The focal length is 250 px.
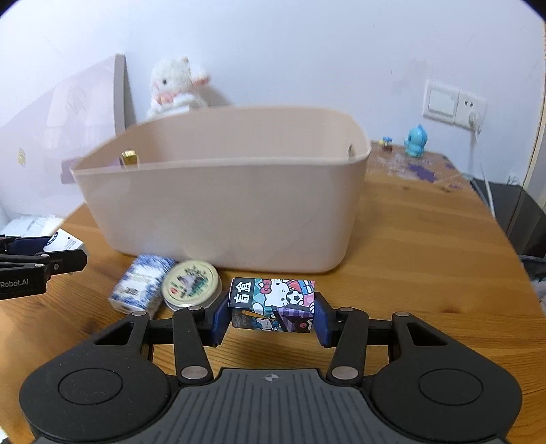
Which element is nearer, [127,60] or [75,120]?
[127,60]

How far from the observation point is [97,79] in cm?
50.5

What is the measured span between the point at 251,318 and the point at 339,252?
0.119 m

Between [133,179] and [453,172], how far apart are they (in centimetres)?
55.7

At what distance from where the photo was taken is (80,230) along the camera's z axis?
32.2cm

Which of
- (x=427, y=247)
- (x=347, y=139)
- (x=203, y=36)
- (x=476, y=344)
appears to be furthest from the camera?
(x=203, y=36)

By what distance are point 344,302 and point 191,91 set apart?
52.9 cm

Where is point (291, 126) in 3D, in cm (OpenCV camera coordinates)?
(2.8, -15.2, 31.9)

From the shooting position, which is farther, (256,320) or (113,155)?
(113,155)

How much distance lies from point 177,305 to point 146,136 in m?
0.270

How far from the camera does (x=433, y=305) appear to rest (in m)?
0.198

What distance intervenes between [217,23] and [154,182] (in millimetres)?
533

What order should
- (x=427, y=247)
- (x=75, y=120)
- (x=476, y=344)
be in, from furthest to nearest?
1. (x=75, y=120)
2. (x=427, y=247)
3. (x=476, y=344)

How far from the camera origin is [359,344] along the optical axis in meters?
0.071

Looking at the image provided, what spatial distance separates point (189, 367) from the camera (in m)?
0.060

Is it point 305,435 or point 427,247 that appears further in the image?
point 427,247

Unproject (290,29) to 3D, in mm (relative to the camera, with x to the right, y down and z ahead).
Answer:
(43, -460, 417)

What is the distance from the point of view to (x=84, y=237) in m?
0.305

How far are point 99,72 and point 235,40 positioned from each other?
1.366 ft

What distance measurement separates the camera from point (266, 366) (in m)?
0.170

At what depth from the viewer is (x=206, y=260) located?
0.752 ft

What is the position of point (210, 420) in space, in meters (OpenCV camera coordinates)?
(-0.012, 0.036, 0.041)

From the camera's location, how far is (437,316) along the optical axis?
0.188 metres
